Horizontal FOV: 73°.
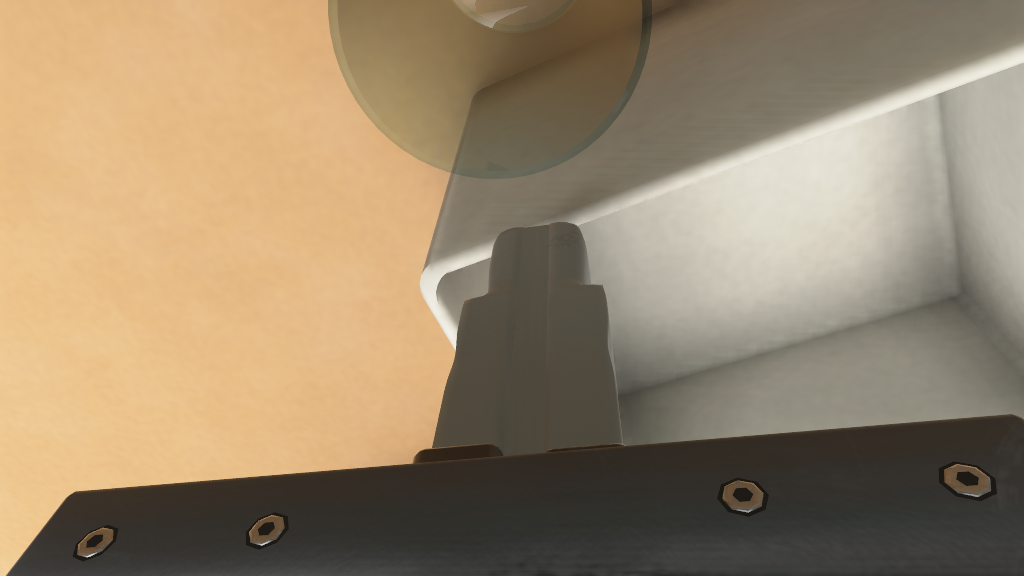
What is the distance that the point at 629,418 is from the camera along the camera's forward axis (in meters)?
0.390

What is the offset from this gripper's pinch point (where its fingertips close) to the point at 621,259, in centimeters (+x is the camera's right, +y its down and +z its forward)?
(5.0, -0.9, 19.9)

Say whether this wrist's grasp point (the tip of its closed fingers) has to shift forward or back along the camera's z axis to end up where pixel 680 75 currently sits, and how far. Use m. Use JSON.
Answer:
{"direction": "forward", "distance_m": 0.059}

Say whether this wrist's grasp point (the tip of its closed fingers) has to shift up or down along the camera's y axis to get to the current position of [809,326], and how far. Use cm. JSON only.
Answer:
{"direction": "down", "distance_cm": 2.7}

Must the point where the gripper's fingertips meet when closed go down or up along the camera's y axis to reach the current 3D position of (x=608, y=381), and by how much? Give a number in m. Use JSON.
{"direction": "down", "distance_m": 0.021}

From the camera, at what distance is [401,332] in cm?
40.1

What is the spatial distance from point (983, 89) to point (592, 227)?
0.171 metres

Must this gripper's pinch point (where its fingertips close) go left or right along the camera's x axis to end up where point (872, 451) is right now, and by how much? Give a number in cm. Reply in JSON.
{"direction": "right", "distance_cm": 2.9}

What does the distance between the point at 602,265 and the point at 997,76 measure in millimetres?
183

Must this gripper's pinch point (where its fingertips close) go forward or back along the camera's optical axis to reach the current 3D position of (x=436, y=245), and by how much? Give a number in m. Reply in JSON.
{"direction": "forward", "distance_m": 0.033}

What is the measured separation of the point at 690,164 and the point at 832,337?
0.814 feet

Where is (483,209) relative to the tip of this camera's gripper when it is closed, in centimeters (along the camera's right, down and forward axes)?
(-1.6, -1.7, 3.8)

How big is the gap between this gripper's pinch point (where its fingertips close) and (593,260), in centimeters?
20.3

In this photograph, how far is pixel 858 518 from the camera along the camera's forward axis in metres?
0.065

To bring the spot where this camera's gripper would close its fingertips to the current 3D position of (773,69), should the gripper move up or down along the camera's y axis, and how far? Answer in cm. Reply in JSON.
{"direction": "up", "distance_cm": 5.6}

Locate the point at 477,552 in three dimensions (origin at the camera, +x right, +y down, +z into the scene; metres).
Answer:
(-0.003, 0.026, 0.069)

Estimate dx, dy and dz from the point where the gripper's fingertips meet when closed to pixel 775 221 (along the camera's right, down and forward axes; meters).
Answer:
(0.124, -0.027, 0.183)

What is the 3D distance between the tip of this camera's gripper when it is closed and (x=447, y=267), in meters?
0.034

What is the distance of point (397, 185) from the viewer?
1.151 ft

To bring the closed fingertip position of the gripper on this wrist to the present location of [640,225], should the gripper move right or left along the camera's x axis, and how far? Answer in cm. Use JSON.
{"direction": "right", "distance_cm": 5.8}
